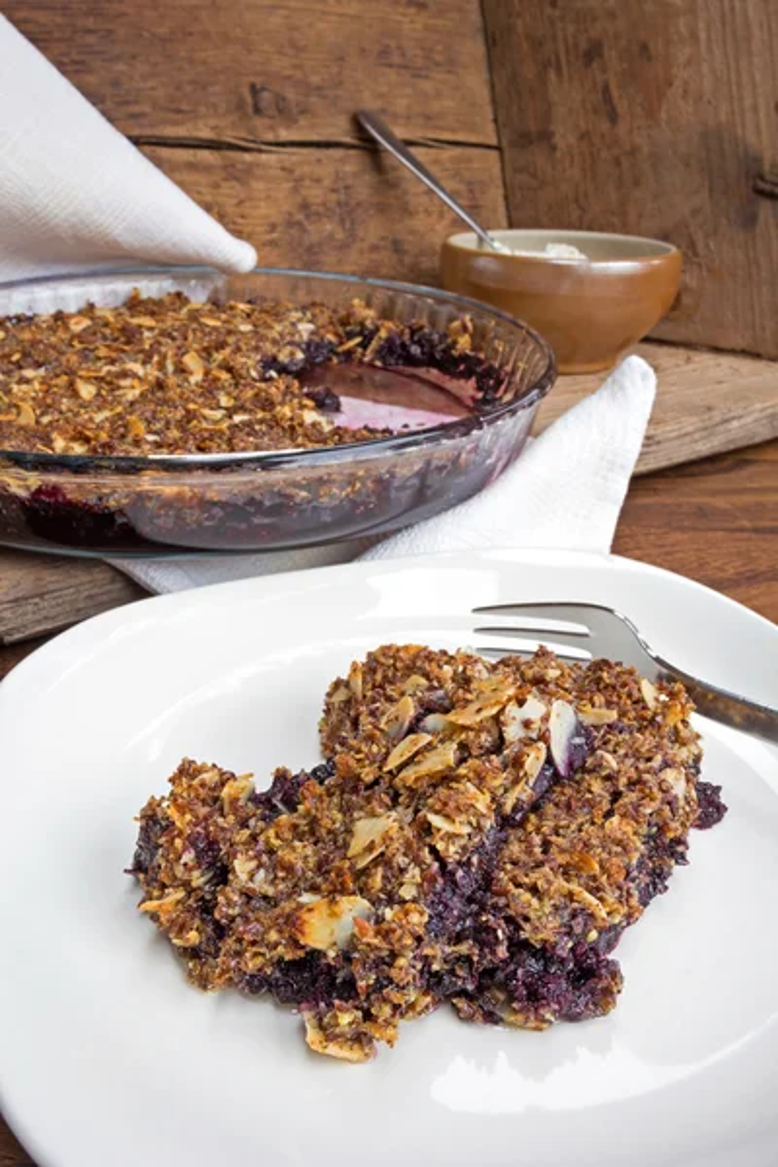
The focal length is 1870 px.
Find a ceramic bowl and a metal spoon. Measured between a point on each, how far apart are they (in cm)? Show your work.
Ceramic bowl: at (570, 288), depth ≈ 85.9 cm
Metal spoon: at (423, 174), depth ≈ 92.2 cm
Offset across the image ≈ 9.4 cm
Depth offset = 92.2 - 85.9 = 6.3 cm
Distance = √(offset across the image² + depth offset²) = √(9.4² + 6.3²) = 11.3 cm
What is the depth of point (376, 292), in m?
0.862
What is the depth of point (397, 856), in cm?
50.8
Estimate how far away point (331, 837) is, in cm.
52.0
